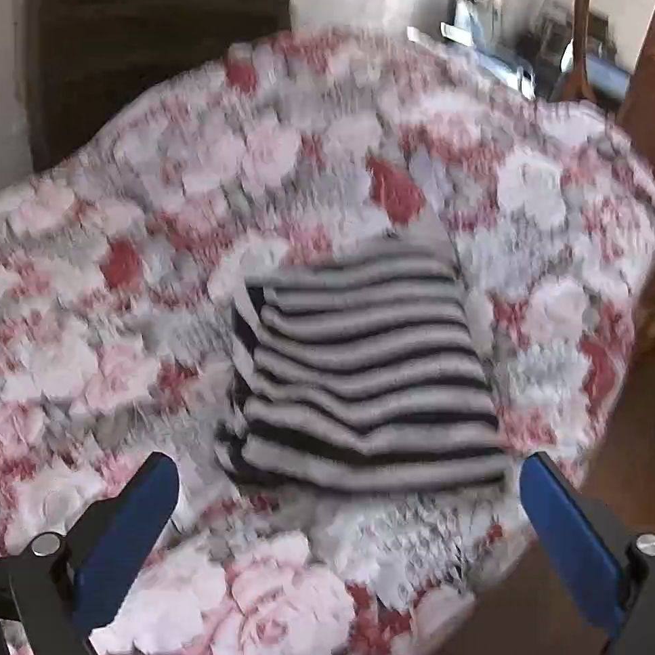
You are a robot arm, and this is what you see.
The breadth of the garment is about 7.4 in.
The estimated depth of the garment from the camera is 11.7 in.
